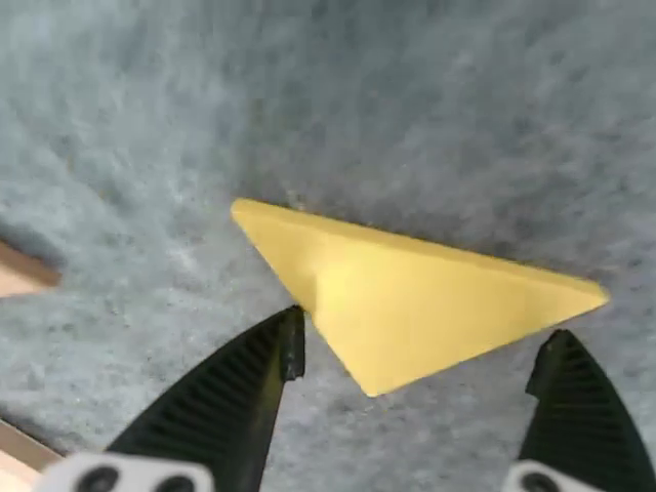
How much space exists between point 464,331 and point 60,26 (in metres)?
0.125

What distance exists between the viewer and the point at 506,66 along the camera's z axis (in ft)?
0.344

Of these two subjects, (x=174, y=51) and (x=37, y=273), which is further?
(x=37, y=273)

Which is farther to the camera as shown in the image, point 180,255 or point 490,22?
point 180,255

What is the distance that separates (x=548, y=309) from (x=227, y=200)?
0.090 metres

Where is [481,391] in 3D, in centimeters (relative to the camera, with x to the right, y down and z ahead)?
(4.7, 4.7, 15.1)

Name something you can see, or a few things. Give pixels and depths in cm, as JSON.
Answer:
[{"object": "yellow triangle", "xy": [410, 301], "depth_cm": 12.6}]

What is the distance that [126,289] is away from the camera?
0.137 metres

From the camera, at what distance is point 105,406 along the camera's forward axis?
6.30 inches

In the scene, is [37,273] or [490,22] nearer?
[490,22]

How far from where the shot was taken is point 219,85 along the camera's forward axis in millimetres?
109

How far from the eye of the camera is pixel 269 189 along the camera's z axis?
0.396ft

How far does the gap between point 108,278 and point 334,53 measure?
0.297 feet

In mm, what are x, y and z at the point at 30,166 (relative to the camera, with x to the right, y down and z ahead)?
(-80, -21, 120)

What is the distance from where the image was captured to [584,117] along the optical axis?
0.109 meters

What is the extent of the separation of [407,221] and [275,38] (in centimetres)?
5.5

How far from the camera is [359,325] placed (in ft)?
0.435

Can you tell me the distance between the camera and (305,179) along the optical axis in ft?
0.391
